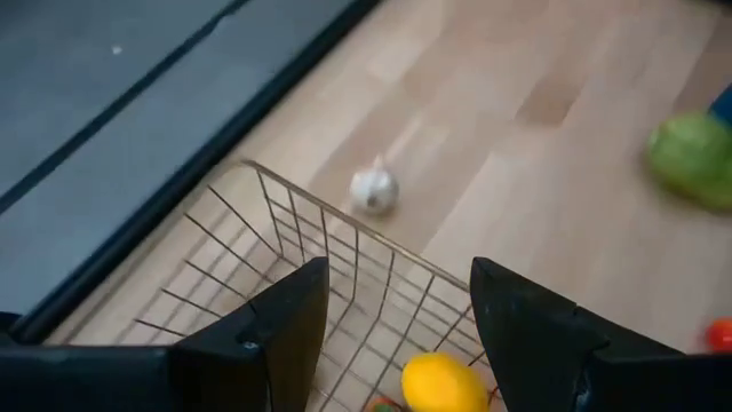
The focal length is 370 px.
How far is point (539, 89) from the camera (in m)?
0.42
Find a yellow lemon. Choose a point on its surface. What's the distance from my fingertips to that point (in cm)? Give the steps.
Where the fingertips would meet: at (403, 275), depth ≈ 11.0 cm
Yellow lemon: at (443, 388), depth ≈ 26.1 cm
Forward = object depth − fingertip depth = 26.1 − 11.0 = 15.1 cm
Right of the fingertips ≈ 4.2 cm
Down from the fingertips ≈ 10.7 cm
Total distance = √(forward² + right² + down²) = √(15.1² + 4.2² + 10.7²) = 19.0 cm
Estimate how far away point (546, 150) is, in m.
0.39
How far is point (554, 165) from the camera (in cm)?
38.3
